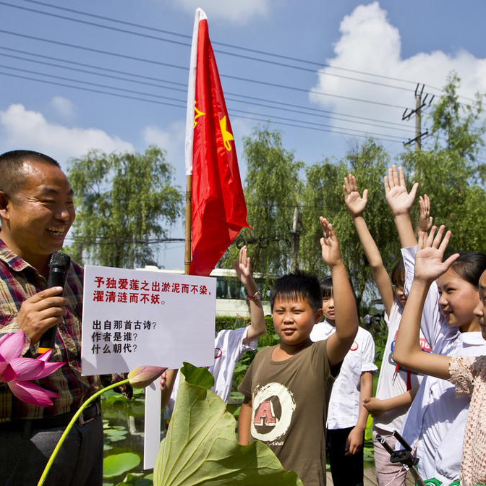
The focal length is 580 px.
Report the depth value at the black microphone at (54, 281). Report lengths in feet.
I'd say 4.3 feet.

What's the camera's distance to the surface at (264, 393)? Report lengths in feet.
About 5.5 feet from the camera.

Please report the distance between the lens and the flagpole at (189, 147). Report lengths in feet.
Close to 6.8 feet.

